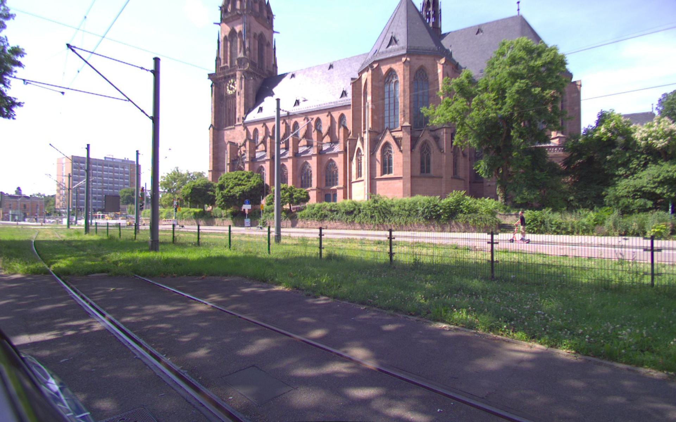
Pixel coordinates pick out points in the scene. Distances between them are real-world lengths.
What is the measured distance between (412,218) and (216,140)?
59.1 m

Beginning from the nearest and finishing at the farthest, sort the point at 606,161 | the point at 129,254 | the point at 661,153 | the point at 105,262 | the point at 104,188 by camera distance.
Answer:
the point at 105,262 → the point at 129,254 → the point at 661,153 → the point at 606,161 → the point at 104,188

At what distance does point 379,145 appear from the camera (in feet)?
139

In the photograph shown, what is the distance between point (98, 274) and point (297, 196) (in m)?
34.2

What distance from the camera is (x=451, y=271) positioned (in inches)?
338

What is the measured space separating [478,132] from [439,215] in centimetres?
835

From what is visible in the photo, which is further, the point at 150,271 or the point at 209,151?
the point at 209,151

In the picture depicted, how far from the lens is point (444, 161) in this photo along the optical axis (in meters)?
40.9

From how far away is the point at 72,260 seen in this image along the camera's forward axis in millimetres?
11599

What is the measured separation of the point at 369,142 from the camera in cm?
4285

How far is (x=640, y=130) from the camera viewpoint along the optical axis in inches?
988

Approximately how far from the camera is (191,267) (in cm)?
906

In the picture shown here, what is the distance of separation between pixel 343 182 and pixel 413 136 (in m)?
16.8

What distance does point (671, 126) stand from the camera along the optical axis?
75.0 feet

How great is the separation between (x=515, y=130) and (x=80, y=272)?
103 feet

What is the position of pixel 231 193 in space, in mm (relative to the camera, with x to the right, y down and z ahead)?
(-14030, -2163, 48743)

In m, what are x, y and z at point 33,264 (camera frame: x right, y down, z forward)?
(-9.34, 1.67, 10.97)

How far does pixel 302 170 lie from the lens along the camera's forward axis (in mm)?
61108

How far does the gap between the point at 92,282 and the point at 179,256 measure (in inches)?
169

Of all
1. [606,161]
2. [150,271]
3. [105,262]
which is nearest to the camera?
[150,271]

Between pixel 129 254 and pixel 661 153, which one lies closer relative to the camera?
pixel 129 254

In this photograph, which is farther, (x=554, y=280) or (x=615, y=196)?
(x=615, y=196)

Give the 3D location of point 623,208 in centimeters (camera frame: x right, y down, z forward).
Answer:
(2201, -8, 2662)
